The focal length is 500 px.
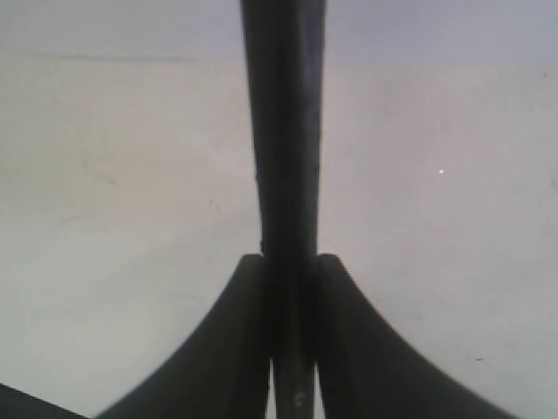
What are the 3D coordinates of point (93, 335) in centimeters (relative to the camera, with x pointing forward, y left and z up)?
(18.3, 6.7, -4.5)

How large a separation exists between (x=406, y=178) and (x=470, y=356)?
105 mm

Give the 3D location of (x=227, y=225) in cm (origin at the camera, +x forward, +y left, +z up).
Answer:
(14.6, 1.5, -0.5)

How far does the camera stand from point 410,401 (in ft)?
0.216

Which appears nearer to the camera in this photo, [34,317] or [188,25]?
[188,25]

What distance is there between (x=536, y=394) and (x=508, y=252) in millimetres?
109

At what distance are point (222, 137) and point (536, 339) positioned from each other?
15.3 cm

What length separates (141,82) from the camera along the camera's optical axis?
0.368 feet

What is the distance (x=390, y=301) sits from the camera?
17.3 centimetres

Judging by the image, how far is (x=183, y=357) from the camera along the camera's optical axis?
7.7 centimetres

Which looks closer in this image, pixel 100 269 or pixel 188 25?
pixel 188 25

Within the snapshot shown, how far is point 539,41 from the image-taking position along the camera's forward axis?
107mm

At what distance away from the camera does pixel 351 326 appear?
0.282 feet

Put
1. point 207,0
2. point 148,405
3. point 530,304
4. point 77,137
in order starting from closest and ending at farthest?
point 148,405 → point 207,0 → point 77,137 → point 530,304

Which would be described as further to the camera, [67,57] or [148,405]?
[67,57]

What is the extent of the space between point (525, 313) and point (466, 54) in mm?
116

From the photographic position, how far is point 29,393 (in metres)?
0.206

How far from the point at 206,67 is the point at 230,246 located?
2.36 inches

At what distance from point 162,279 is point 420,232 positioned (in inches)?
3.26

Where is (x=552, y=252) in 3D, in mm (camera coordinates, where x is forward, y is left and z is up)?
(160, -87, -14)

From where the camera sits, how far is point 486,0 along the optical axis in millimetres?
100

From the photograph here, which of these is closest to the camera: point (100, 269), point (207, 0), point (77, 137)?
point (207, 0)

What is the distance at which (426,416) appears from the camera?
0.205ft
